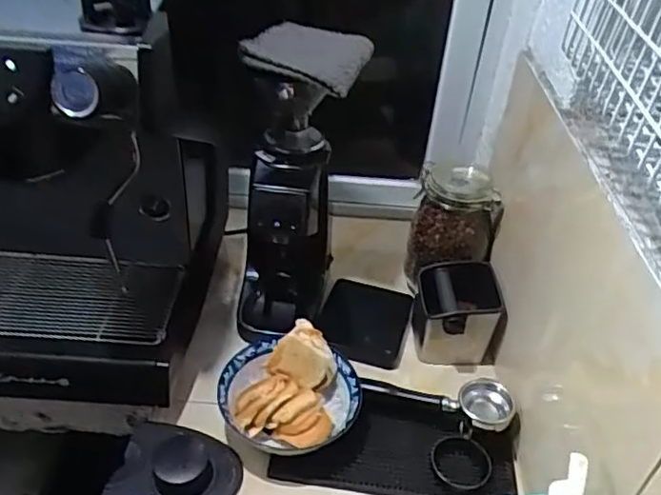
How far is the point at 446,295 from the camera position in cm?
95.2

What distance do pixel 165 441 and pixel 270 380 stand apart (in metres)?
0.14

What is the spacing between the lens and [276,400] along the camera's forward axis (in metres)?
0.73

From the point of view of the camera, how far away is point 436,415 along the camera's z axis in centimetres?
78.1

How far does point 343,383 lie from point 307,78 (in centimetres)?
38.7

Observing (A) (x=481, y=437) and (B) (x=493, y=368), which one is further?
(B) (x=493, y=368)

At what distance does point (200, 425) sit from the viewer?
0.78 meters

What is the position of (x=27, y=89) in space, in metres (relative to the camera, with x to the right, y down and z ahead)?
(-0.291, -0.152, 0.585)

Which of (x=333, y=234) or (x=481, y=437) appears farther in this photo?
(x=333, y=234)

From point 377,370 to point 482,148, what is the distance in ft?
1.54

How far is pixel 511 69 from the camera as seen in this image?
0.91 meters

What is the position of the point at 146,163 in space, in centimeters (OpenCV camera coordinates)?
(-23.4, -10.7, 77.3)

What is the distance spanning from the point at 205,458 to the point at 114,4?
0.52 metres

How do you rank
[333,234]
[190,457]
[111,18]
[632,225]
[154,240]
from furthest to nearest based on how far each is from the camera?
[333,234] → [154,240] → [190,457] → [111,18] → [632,225]

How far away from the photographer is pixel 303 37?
0.85m

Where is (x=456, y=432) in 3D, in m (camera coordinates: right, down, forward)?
(0.161, 0.236, 0.774)

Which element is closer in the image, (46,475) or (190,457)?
(190,457)

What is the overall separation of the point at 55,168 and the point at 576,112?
1.912 feet

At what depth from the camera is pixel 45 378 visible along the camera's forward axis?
0.73 m

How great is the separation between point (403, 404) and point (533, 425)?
0.17 m

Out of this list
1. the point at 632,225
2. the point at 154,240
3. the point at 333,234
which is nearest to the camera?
the point at 632,225

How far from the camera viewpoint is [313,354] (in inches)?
30.21

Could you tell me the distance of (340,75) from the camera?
29.24 inches
